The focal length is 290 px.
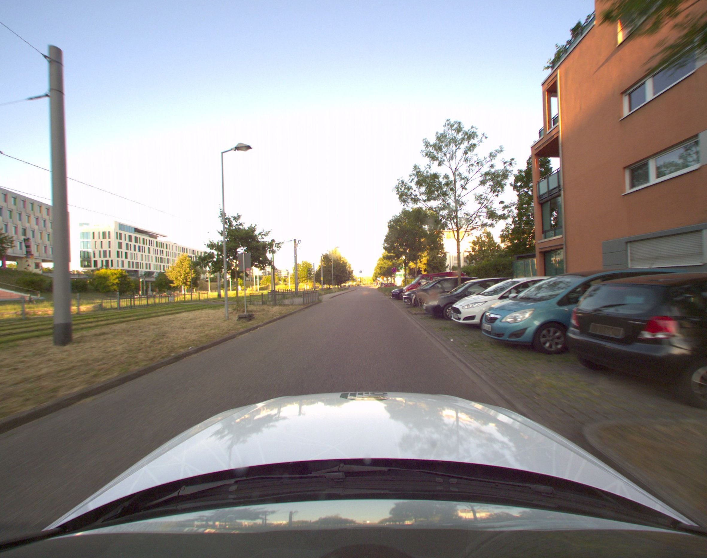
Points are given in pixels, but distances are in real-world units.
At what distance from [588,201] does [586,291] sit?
11281 millimetres

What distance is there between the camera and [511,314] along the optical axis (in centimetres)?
592

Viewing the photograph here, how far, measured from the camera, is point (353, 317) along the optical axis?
1282 cm

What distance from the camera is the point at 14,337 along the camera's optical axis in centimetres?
880

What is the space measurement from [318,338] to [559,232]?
47.6 ft

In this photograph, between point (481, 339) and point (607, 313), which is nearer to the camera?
point (607, 313)

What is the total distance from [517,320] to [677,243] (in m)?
8.05

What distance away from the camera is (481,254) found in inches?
2305

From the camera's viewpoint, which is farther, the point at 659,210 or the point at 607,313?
the point at 659,210

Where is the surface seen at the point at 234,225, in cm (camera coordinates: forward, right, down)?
(1506, -611, -269)

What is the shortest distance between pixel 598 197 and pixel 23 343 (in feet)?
66.2

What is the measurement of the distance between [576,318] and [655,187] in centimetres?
931

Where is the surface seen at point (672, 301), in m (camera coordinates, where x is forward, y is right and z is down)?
(3.31, 3.72, 0.26)

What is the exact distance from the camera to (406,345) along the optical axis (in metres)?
6.93

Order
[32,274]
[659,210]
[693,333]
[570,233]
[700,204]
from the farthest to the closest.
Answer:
[32,274]
[570,233]
[659,210]
[700,204]
[693,333]

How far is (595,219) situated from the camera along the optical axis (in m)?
12.3

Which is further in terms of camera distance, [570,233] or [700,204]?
[570,233]

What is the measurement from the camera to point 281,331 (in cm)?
965

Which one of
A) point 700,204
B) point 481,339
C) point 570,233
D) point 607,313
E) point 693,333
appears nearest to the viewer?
point 693,333

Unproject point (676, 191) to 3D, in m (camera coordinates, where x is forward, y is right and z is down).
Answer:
(8.96, 10.20, -2.72)

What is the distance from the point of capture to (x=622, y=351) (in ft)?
11.7

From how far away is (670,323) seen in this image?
326cm

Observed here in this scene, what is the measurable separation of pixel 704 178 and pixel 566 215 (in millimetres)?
5870
